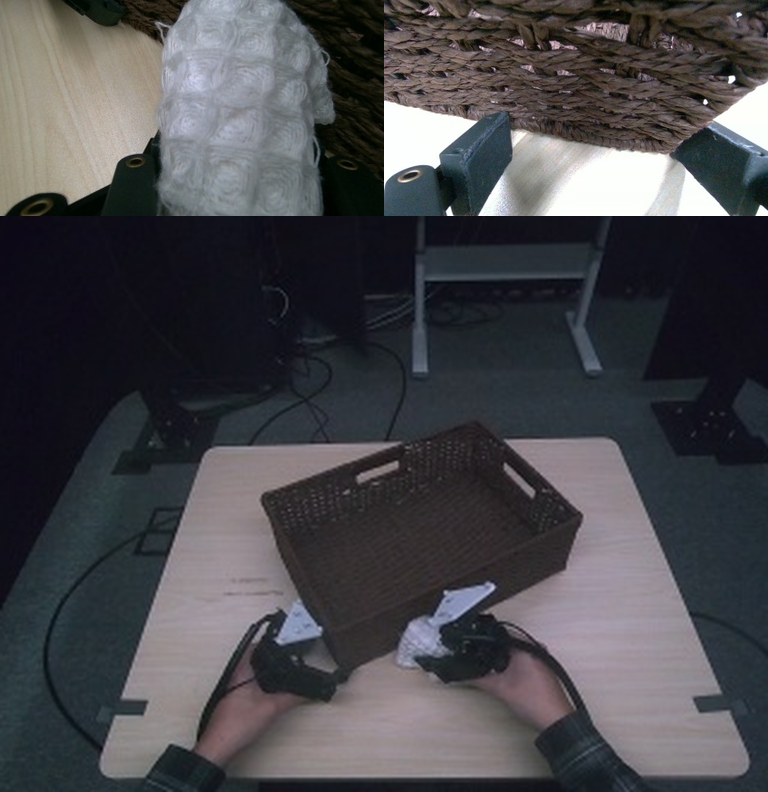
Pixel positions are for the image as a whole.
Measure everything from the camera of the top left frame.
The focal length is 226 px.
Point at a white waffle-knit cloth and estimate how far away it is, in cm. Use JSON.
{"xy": [239, 112], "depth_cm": 6.4}
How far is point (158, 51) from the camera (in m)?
0.150
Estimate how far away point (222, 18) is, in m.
0.072
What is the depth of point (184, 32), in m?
0.076
